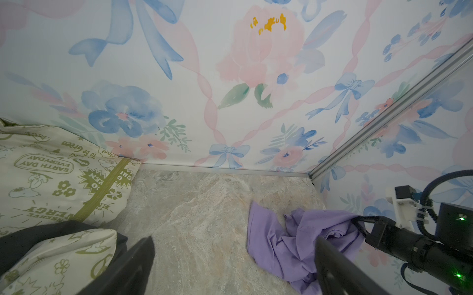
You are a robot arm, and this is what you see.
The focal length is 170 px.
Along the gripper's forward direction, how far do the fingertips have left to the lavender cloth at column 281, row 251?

0.22 meters

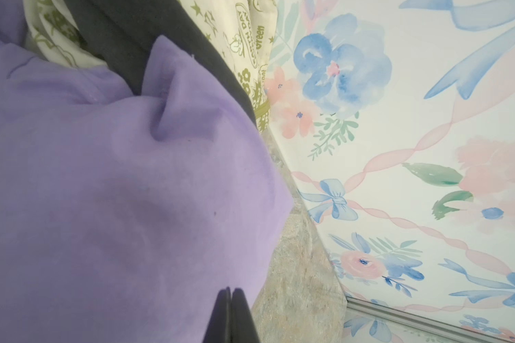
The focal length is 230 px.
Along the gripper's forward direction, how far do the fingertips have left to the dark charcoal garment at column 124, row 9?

0.10 meters

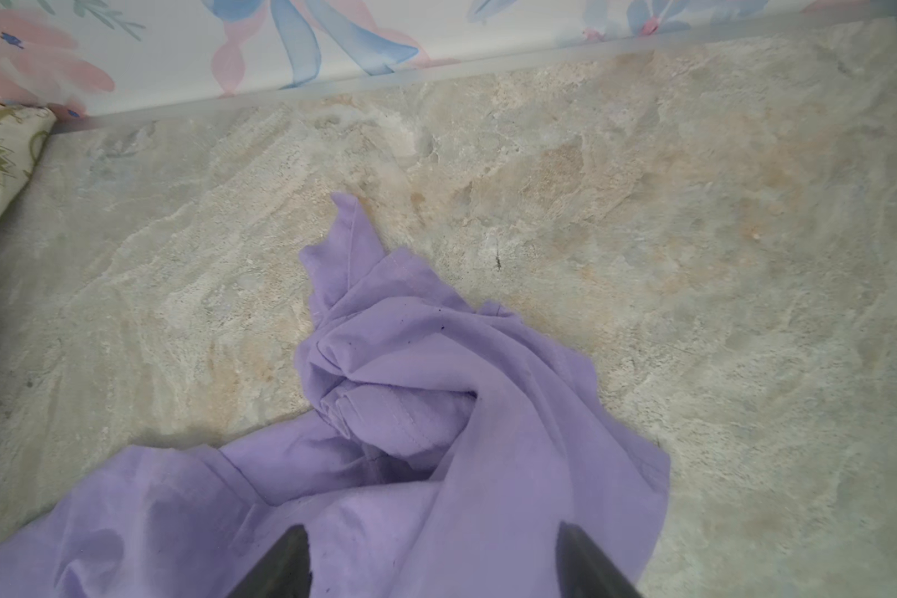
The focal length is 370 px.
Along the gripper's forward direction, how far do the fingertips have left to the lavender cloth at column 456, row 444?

0.07 meters

